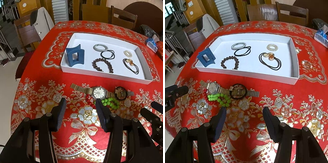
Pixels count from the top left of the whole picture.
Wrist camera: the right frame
Q: How far apart are the gold watch located at <213, 87> and the white tray located at <295, 57> in real space, point to point?
[a] 48.4cm [b] 25.9cm
A: [b] 25.9cm
Q: When you look at this picture and think about how far things are from the camera, which would you say is nearer, the white tray located at <295, 57> or point <288, 116>?
[a] the white tray located at <295, 57> [b] point <288, 116>
A: [b] point <288, 116>
Q: Distance from camera: which is greater, the gold watch located at <213, 87> or point <241, 130>?
[a] the gold watch located at <213, 87> [b] point <241, 130>
A: [a] the gold watch located at <213, 87>
